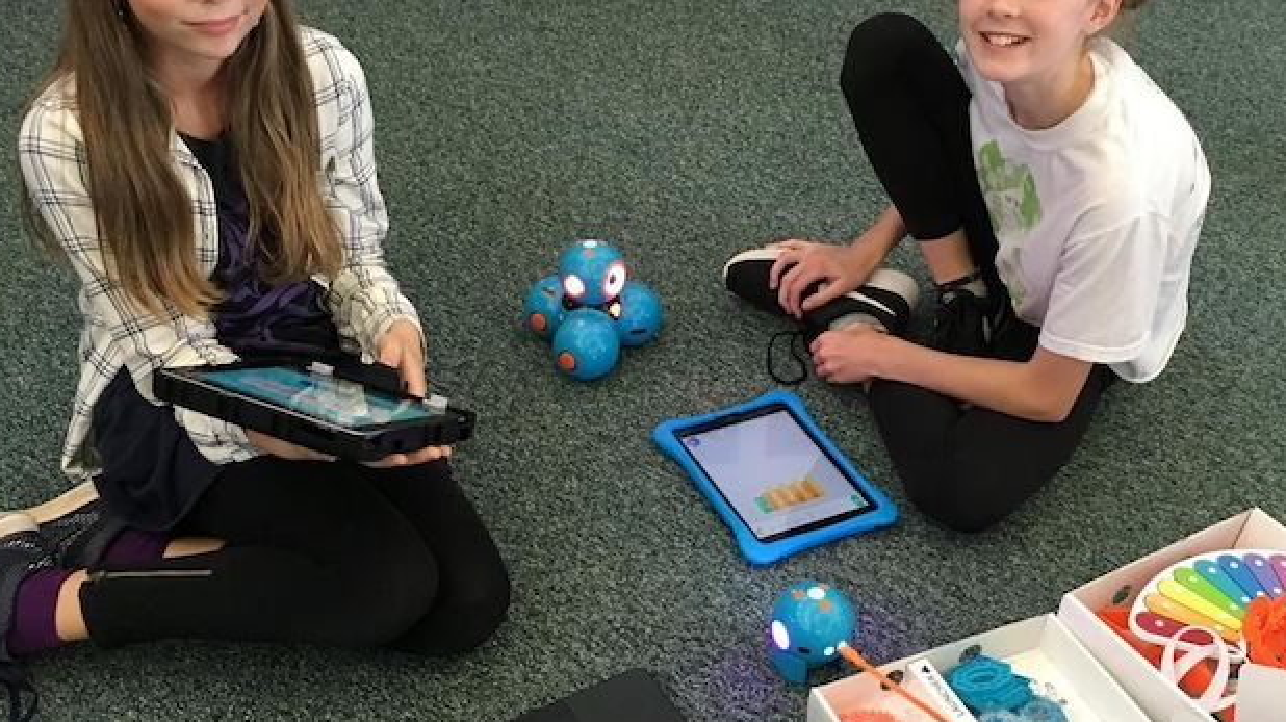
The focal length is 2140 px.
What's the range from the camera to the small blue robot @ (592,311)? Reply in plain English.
The small blue robot @ (592,311) is at a depth of 2.49 meters.
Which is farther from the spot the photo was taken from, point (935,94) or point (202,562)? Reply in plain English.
Looking at point (935,94) and point (202,562), the one further back is point (935,94).
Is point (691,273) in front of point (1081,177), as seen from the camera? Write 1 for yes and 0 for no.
0
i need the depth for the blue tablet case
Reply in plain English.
The camera sees the blue tablet case at a depth of 2.31 meters.
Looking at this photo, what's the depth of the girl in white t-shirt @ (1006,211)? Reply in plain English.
The distance between the lens and the girl in white t-shirt @ (1006,211) is 2.38 meters.
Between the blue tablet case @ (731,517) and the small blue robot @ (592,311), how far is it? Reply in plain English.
Going straight from the small blue robot @ (592,311) to the blue tablet case @ (731,517) covers 0.32 meters.
